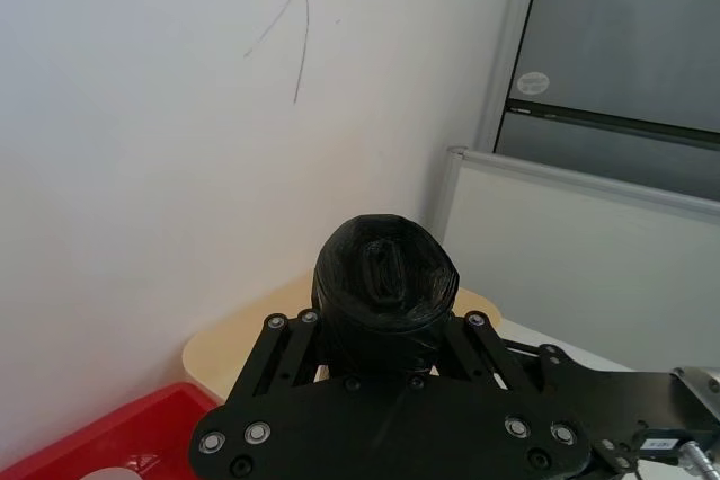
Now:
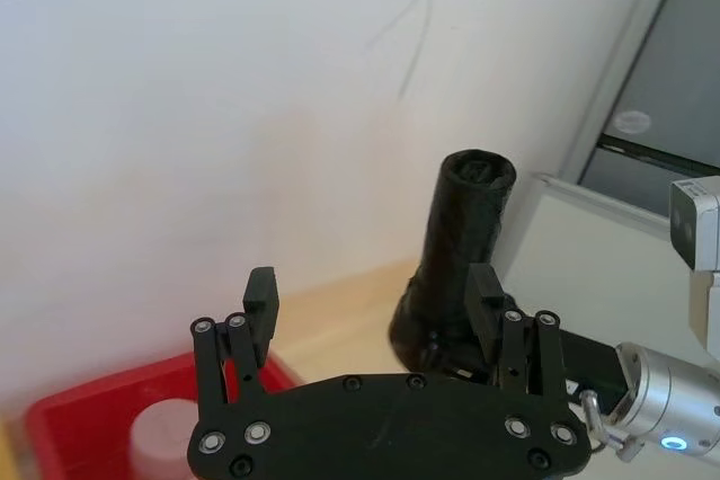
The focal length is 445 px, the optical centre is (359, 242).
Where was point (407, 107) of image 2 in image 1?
[305, 109]
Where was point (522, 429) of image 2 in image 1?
on the gripper
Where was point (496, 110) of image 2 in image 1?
[399, 95]
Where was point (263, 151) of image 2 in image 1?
[152, 184]
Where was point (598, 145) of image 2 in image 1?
[506, 109]
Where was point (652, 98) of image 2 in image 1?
[547, 59]
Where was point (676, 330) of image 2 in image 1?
[600, 274]
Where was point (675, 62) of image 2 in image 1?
[561, 22]
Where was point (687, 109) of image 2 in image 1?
[579, 66]
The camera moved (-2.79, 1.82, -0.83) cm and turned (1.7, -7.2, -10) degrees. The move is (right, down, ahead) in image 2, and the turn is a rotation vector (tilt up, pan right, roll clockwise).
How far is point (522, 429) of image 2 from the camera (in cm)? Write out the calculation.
Same point in image 1: it moves with the camera, so can't triangulate
Depth ~ 10.4 cm
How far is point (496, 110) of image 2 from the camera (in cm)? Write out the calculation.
Same point in image 1: (399, 95)
Lens distortion: small
Without the rotation = (399, 95) rotated by (-1.7, 7.2, 10) degrees = (480, 120)
Parallax in x = 480 - 496 = -16 px
Pixels from centre = 480 - 359 = 121 px
Depth = (focal length * move right - pixels from centre * move ahead) / parallax = (445 * (-2.79) - 121 * (-0.83)) / (-16) = (-1241.55 - (-100.43)) / (-16) = -1141.12 / (-16) = 71.3 cm
